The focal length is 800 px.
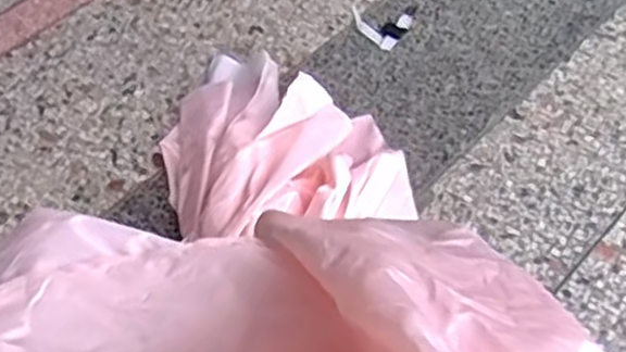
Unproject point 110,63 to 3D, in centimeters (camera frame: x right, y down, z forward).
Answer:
(-27.4, -15.2, 109.5)

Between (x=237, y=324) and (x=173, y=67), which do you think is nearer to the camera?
(x=237, y=324)

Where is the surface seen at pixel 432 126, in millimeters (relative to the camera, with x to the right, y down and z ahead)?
(158, -66, 1062)

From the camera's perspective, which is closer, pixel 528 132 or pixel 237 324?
pixel 237 324

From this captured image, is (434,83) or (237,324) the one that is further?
(434,83)

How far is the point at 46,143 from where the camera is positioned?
1021 mm

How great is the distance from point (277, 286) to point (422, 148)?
0.59 m

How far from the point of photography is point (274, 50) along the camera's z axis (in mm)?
1113

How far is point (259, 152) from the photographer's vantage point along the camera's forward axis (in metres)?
0.92

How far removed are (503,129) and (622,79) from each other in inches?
7.88

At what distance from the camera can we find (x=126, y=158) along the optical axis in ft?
3.34

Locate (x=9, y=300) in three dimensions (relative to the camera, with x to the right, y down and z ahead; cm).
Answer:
(-18.0, 7.4, 48.0)

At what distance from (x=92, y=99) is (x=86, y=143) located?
70 mm

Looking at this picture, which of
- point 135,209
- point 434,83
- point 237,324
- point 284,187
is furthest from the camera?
point 434,83

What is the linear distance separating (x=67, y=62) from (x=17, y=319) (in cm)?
68.2

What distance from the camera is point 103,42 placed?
1.11 metres

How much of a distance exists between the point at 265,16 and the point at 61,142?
33.6 cm

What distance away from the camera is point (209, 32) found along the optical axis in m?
1.13

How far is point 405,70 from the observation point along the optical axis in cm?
110.7

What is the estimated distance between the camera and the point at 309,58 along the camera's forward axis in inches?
43.79

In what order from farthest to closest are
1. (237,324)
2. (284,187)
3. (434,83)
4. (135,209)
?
(434,83) → (135,209) → (284,187) → (237,324)

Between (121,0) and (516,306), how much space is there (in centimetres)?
91.3

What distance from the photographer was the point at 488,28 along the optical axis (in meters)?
1.15
